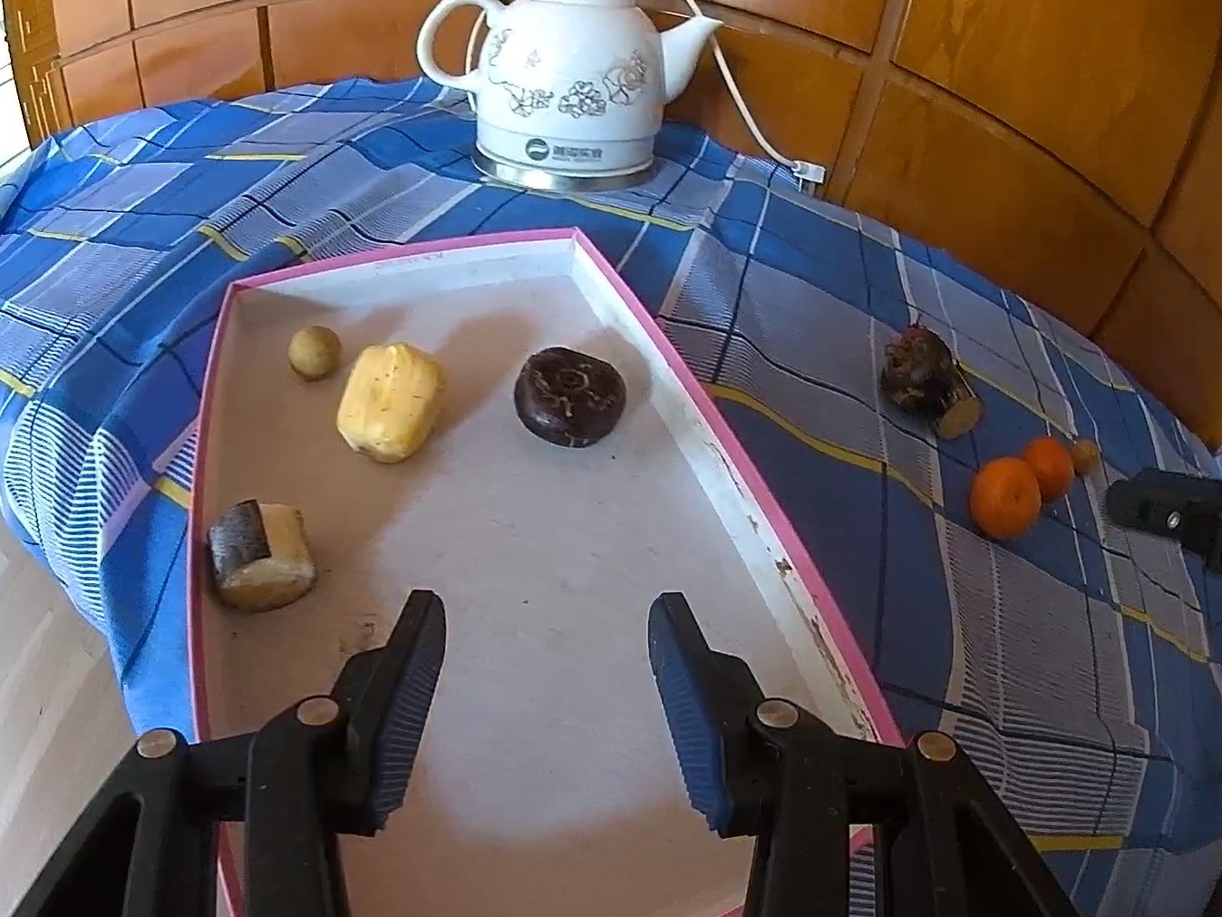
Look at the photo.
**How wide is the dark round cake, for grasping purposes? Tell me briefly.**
Around 4.3 centimetres, I'd say.

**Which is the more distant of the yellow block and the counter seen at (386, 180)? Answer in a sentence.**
I think the counter.

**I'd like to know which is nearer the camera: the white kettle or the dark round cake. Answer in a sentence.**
The nearer one is the dark round cake.

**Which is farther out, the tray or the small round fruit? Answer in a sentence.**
My answer is the small round fruit.

